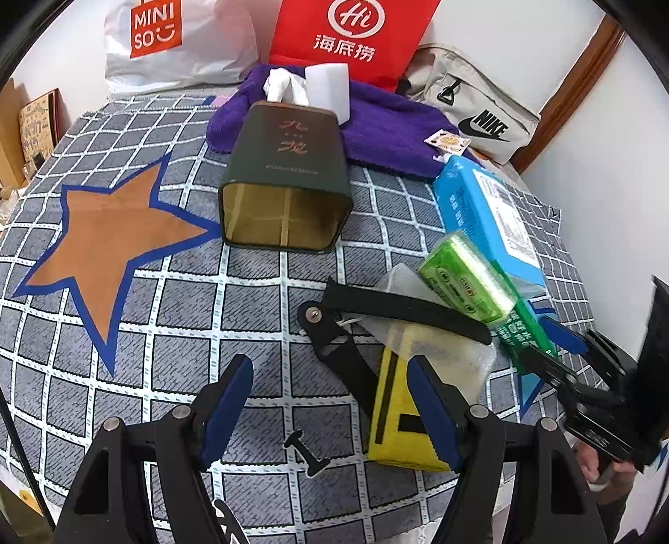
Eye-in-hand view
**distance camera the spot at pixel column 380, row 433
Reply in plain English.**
The spot at pixel column 380, row 433 sits about 13.1 cm away.

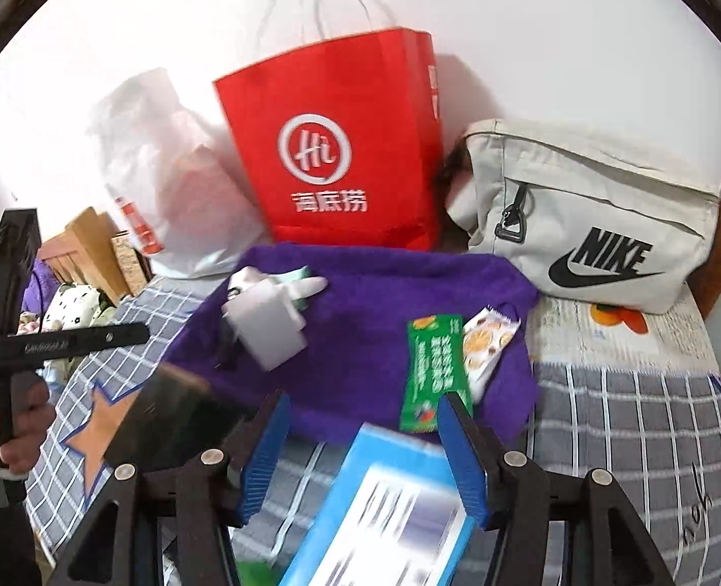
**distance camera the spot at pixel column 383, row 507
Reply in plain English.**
The spot at pixel column 383, row 507 sits about 14.3 cm away.

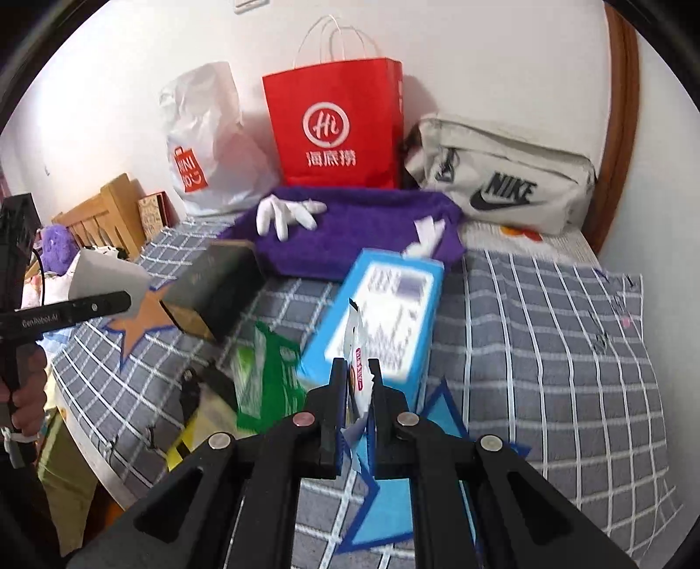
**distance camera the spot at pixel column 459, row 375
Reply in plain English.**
The spot at pixel column 459, row 375 sits about 23.7 cm away.

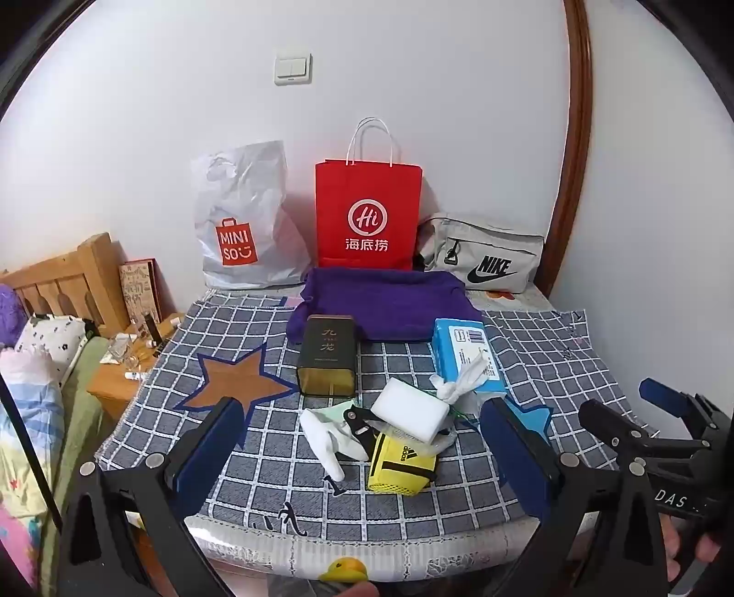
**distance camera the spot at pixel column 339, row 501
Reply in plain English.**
The spot at pixel column 339, row 501 sits about 27.3 cm away.

